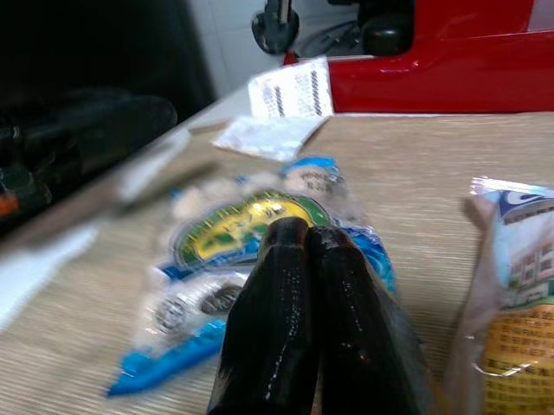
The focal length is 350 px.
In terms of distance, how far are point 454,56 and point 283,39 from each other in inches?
6.49

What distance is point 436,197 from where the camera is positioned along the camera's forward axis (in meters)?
0.177

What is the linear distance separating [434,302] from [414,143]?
13.3 centimetres

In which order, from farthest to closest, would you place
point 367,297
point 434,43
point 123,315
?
point 434,43, point 123,315, point 367,297

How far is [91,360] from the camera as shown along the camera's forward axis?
0.428 feet

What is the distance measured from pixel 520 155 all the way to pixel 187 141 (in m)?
0.251

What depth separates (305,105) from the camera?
29.5cm

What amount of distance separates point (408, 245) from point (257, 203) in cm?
7.1

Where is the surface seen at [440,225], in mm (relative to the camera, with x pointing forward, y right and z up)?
(160, 76, -11)

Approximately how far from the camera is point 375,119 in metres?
0.272

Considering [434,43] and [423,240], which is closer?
[423,240]

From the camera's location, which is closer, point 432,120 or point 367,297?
point 367,297

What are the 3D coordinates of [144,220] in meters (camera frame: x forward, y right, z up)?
(0.213, -0.081, -0.011)

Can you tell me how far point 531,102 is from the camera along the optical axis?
0.234 meters

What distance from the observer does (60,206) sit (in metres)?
0.255

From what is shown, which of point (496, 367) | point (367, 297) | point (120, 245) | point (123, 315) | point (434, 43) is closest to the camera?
point (367, 297)

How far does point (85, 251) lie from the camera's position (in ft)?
0.647

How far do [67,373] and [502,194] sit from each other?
18.5 cm

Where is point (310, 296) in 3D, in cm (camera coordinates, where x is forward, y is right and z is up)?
(6.7, 0.7, -1.8)

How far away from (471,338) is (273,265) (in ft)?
0.251

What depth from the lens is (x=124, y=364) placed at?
12.4 centimetres

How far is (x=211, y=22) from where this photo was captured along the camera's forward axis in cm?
60.1

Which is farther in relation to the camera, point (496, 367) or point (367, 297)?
point (496, 367)
